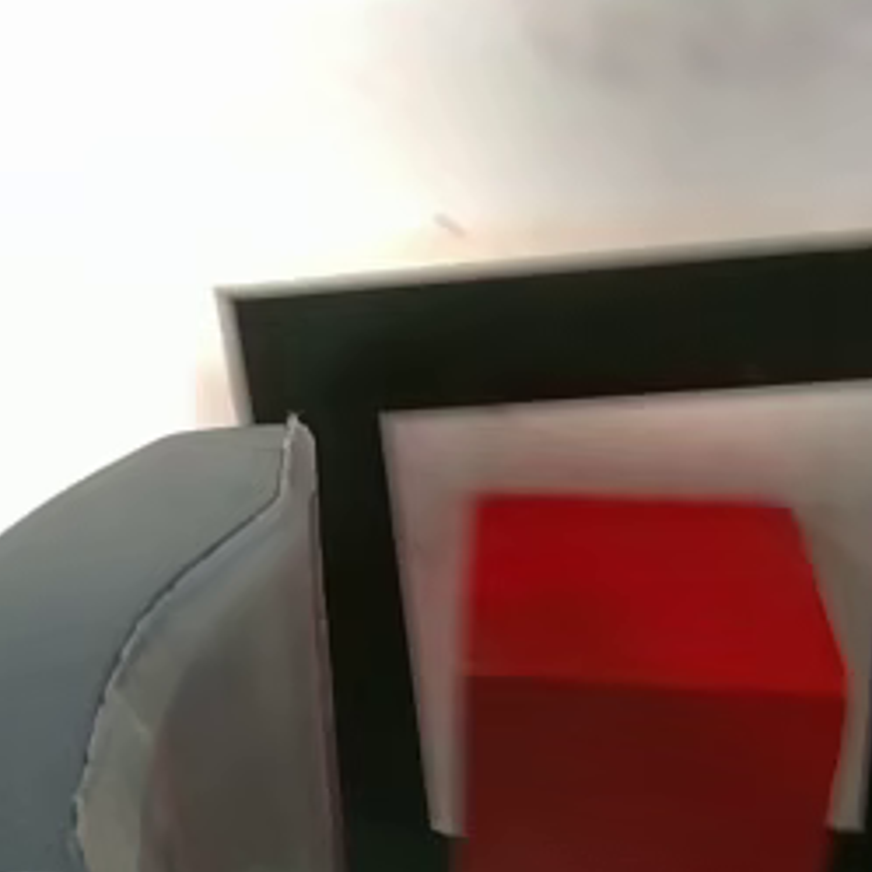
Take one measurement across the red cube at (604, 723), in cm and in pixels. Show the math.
Actual span ≈ 3.8 cm
Edges: (465, 716), (839, 735)
Apparent span = √((839 − 465)² + (735 − 716)²) = 374 px
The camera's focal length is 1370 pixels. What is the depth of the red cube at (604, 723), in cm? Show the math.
Depth = focal length × actual span / apparent span = 1370 × 3.8 / 374 = 13.9 cm
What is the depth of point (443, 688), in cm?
19.4
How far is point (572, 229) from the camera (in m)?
0.16
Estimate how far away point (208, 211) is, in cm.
16.1
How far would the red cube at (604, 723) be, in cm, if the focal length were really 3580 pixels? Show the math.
Depth = focal length × actual span / apparent span = 3580 × 3.8 / 374 = 36.4 cm
